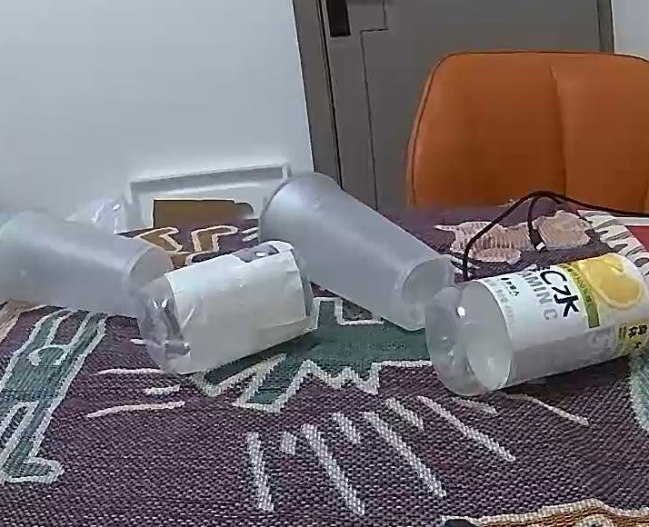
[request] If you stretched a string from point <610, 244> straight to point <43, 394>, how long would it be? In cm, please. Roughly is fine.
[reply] 46 cm.
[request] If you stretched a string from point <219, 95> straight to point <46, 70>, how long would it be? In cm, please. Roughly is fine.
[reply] 50 cm.
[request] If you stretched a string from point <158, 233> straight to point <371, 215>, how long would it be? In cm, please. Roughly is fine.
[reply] 29 cm.
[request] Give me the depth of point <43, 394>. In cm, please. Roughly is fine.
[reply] 39 cm.
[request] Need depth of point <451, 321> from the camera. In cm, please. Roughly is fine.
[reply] 36 cm.
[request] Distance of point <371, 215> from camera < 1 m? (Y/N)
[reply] Y.
